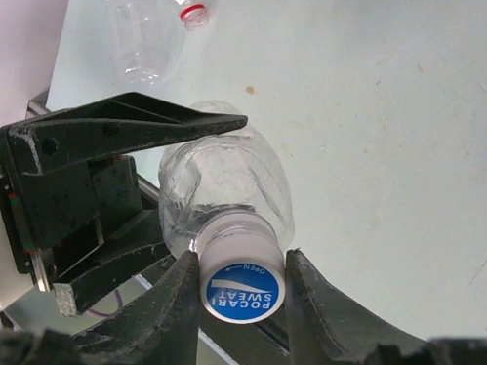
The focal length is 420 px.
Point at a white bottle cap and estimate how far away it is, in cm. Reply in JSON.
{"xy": [237, 247], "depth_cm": 13.7}
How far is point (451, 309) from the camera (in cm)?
36.1
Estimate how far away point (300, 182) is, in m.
0.44
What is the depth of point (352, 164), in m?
0.40
